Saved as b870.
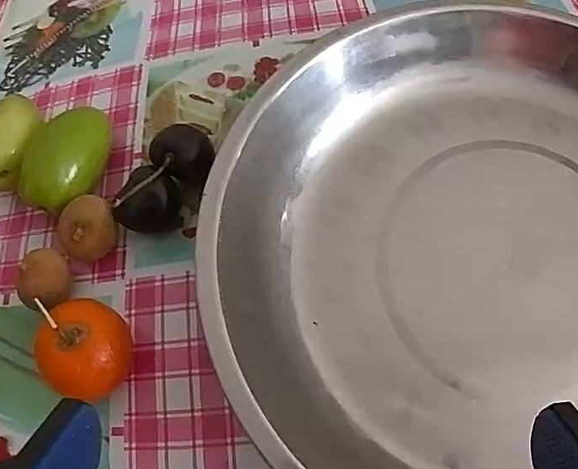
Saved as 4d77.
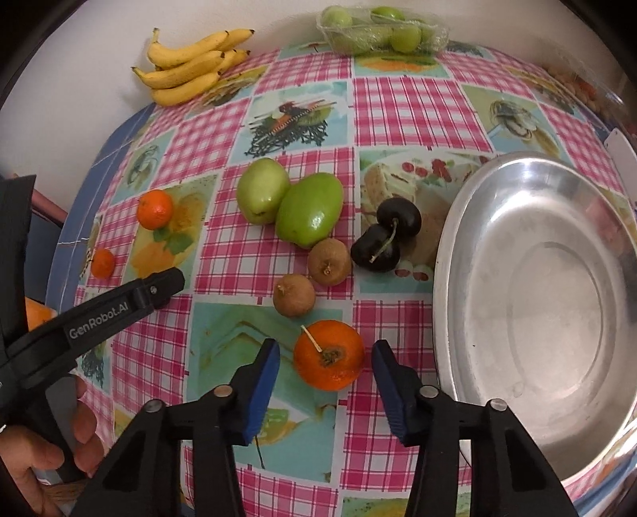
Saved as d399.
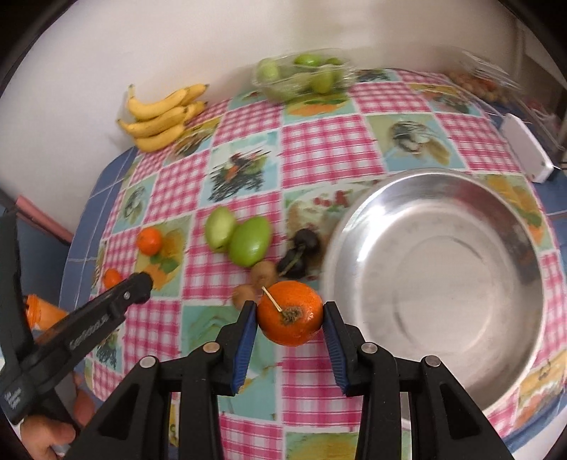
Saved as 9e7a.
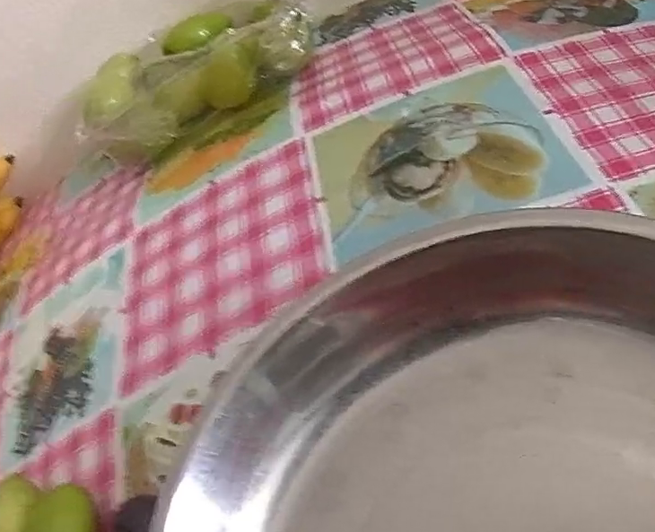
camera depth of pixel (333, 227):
262 mm
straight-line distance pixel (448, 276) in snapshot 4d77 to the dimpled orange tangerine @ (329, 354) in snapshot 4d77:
68 mm
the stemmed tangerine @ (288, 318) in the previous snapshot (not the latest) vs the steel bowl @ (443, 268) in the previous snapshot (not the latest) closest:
the stemmed tangerine
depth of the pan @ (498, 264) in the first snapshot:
190 mm
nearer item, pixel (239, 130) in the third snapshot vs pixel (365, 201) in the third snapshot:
pixel (365, 201) in the third snapshot
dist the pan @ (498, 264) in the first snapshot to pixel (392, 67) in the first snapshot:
98 mm
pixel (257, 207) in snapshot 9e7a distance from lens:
300 mm
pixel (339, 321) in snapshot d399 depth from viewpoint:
100 mm
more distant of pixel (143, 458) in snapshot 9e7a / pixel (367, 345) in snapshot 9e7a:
pixel (143, 458) in snapshot 9e7a
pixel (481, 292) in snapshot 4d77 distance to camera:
129 mm
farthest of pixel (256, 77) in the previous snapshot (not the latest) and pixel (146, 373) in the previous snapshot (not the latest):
pixel (256, 77) in the previous snapshot (not the latest)
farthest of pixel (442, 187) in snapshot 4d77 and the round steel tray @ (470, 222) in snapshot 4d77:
pixel (442, 187) in snapshot 4d77
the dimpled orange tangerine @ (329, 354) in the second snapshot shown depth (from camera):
111 mm
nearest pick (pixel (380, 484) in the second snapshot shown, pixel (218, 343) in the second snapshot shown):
pixel (380, 484) in the second snapshot shown
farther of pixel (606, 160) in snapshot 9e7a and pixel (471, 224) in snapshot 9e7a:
pixel (606, 160) in snapshot 9e7a
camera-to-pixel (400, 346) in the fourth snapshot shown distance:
191 mm
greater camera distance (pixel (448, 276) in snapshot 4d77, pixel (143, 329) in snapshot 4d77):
pixel (143, 329) in snapshot 4d77
